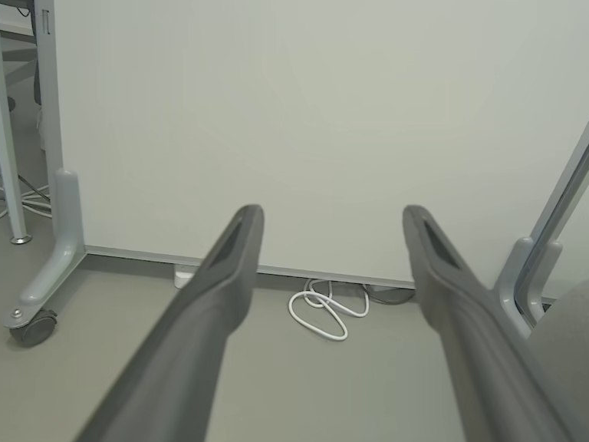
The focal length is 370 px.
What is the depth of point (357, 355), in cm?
75.0
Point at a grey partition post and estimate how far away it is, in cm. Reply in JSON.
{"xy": [525, 272], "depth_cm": 90.4}
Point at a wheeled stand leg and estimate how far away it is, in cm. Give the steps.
Position in the image: (31, 322)
Opposite edges: (23, 345), (78, 191)
Size in pixels = √((78 − 23)² + (345 − 191)²) = 164 px
True size ≈ 27.5 cm
Distance = focal length × true size ÷ size in pixels = 370 × 27.5 ÷ 164 = 62.0 cm
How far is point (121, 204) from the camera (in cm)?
71.1
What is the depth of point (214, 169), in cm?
69.8
